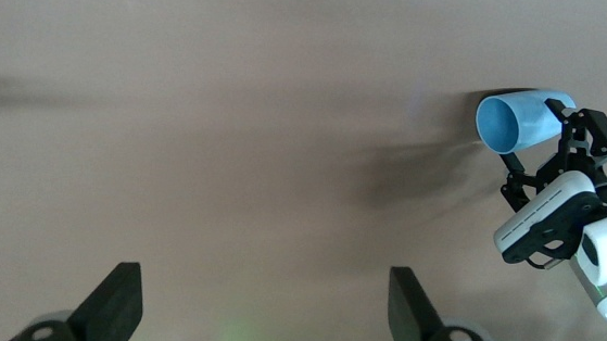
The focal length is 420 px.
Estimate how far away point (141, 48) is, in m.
0.460
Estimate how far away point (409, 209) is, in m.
0.623
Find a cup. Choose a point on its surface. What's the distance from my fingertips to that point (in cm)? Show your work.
Where the fingertips would meet: at (265, 289), depth ≈ 16.4 cm
Cup: at (516, 122), depth ≈ 53.8 cm
Forward = object depth - fingertip depth = 53.8 - 16.4 = 37.4 cm
Right of the fingertips ≈ 29.8 cm
Down from the fingertips ≈ -7.3 cm
Straight-line distance = sqrt(forward^2 + right^2 + down^2) = sqrt(37.4^2 + 29.8^2 + (-7.3)^2) = 48.4 cm
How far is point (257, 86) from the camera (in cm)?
50.3
